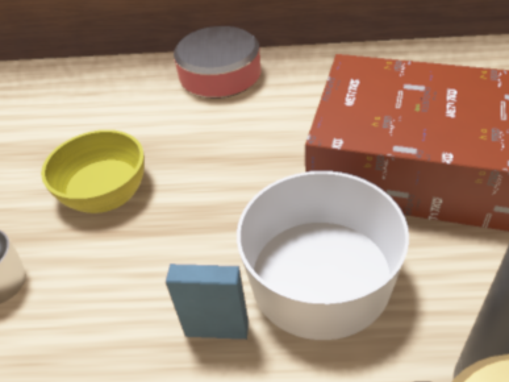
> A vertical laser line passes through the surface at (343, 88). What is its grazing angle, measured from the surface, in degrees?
90
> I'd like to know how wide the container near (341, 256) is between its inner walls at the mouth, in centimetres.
10.3
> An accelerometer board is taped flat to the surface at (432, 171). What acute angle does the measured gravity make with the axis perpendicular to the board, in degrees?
90
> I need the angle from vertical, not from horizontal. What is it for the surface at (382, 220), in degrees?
5
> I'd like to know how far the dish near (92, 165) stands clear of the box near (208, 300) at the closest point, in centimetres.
11.5
